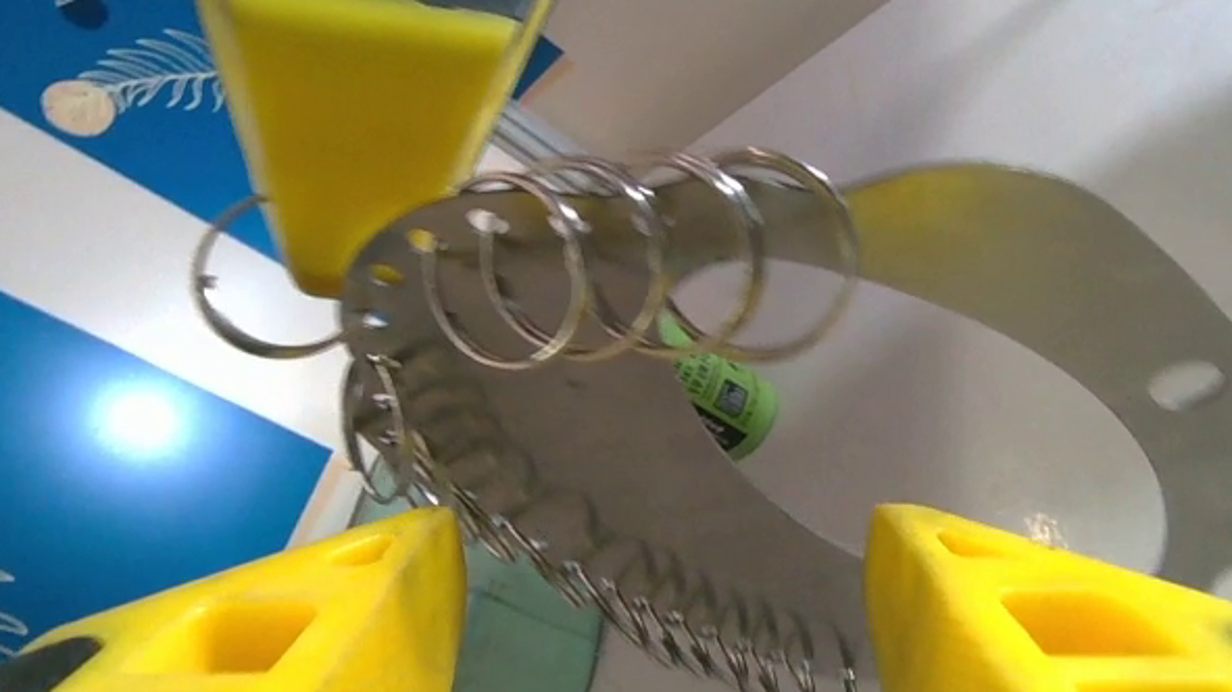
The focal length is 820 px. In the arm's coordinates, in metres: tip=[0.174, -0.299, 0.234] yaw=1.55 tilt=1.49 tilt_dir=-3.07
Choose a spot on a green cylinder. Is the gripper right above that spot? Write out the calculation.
Green cylinder: pixel (732, 399)
Spot straight below the gripper: below the picture
Gap right in the picture ≈ -0.148 m
Gap up in the picture ≈ 0.266 m
Picture right, in the arm's axes = (cos(yaw), sin(yaw)) = (cos(1.55), sin(1.55)) = (0.021, 1.000)
Picture up, in the arm's axes = (-sin(yaw), cos(yaw)) = (-1.000, 0.021)
Move = gap right · picture right + gap up · picture up = -0.148 · (0.021, 1.000) + 0.266 · (-1.000, 0.021) = (-0.269, -0.142) m
Goal = tip + move = (0.174, -0.299) + (-0.269, -0.142) = (-0.095, -0.441) m
Length of the move = √((-0.269)² + (-0.142)²) = 0.304 m
Lined up (within 0.02 m)? 0.304 ≥ 0.02, so no
